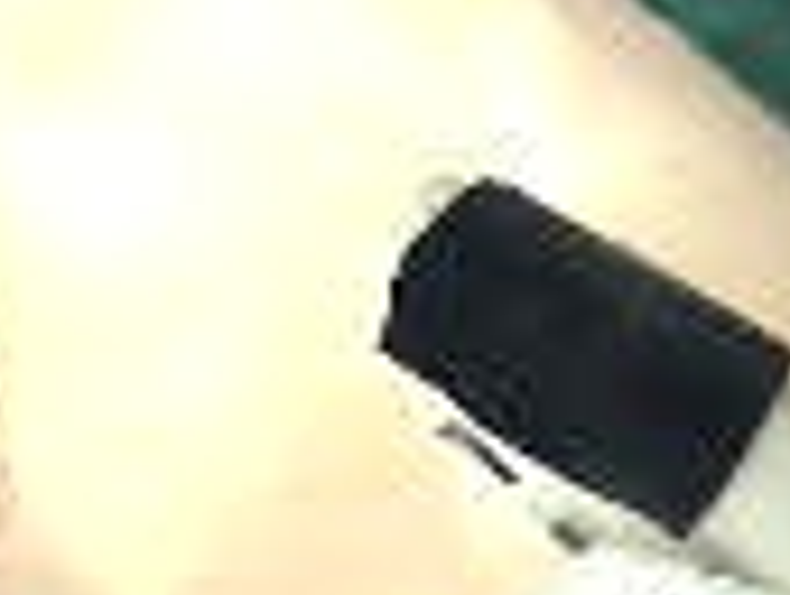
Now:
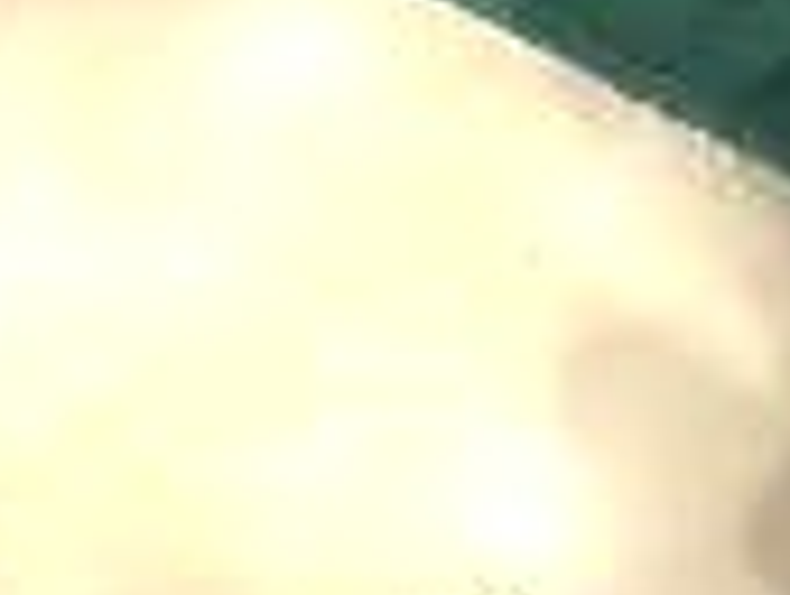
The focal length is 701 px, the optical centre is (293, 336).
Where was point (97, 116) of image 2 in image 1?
[349, 32]
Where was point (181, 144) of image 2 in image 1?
[429, 65]
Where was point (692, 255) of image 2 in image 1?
[754, 179]
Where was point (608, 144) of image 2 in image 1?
[720, 117]
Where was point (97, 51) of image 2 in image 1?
out of view
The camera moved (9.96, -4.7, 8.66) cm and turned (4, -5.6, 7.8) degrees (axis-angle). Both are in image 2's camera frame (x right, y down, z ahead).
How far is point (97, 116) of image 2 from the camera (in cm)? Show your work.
Same point in image 1: (349, 32)
Lens distortion: too large to triangulate
Depth by eye ≈ 21.5 cm
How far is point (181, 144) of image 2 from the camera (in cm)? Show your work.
Same point in image 1: (429, 65)
Lens distortion: too large to triangulate
Depth by eye ≈ 18.9 cm
